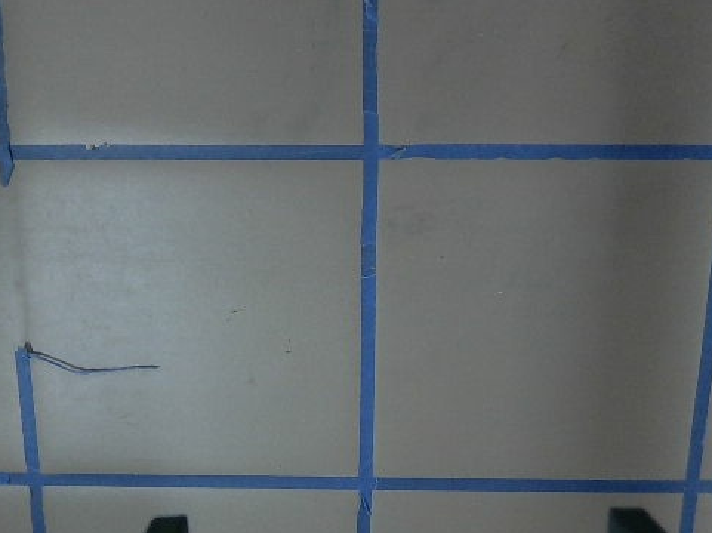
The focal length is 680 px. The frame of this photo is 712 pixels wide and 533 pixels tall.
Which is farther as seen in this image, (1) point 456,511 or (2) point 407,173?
(1) point 456,511

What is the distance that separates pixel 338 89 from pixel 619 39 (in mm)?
185

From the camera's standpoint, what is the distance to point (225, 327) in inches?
19.03

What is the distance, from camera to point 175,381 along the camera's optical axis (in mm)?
491

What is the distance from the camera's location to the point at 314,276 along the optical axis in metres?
0.48

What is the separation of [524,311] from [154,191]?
0.882 feet

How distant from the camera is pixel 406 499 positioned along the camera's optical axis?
50.7 centimetres

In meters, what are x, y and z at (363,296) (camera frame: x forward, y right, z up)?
(0.479, 0.005, -0.021)

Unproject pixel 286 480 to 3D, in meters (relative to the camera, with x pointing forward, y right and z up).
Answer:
(0.505, -0.052, -0.159)

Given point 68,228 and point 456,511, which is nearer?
point 68,228

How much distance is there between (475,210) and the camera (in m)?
0.47

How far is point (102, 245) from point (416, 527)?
30.8 cm

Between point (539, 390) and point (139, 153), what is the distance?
1.063 feet

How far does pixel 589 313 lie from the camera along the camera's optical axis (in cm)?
48.0

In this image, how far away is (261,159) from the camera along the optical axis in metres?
0.46

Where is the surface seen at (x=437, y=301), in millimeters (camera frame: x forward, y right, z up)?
(479, 57, -24)

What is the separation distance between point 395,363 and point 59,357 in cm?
24.1

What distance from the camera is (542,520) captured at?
510 millimetres

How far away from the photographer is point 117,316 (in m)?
0.48

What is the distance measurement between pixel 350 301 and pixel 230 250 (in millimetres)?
90

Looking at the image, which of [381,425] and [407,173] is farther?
[381,425]
